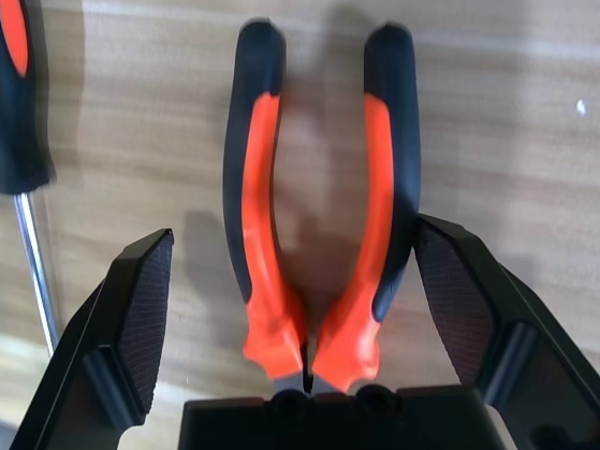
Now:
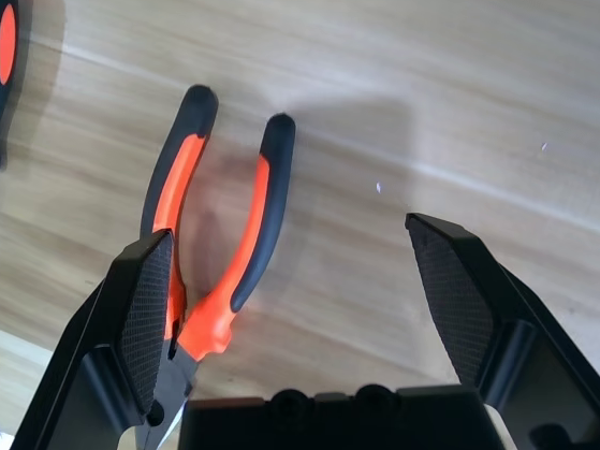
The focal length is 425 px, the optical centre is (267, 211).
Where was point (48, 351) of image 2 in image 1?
hidden
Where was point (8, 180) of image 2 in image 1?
[62, 194]
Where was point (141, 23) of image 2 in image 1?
out of view
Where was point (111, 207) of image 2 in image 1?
[189, 206]
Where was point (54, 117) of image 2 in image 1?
[95, 104]
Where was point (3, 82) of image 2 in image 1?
[22, 73]
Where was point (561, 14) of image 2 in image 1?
out of view
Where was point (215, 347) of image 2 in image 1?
[363, 371]
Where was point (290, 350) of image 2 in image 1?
hidden
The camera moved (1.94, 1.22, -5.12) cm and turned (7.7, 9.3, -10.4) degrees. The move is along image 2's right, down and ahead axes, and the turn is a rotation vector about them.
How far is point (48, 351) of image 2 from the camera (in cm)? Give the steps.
Same point in image 1: hidden, so can't triangulate
Estimated depth ≈ 20.5 cm
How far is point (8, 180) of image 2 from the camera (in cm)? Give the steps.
Same point in image 1: (62, 194)
Lens distortion: small
Corrected for the turn = (62, 194) rotated by (-7.7, -9.3, 10.4) degrees = (-28, 205)
Shift in x = -28 - 8 = -36 px
Pixels from centre = -28 - 267 = -295 px
Depth = (focal length · move right - pixels from centre · move ahead) / shift = (425 · 1.94 - (-295) · (-5.12)) / (-36) = (824.5 - 1510.4) / (-36) = -685.9 / (-36) = 19.1 cm
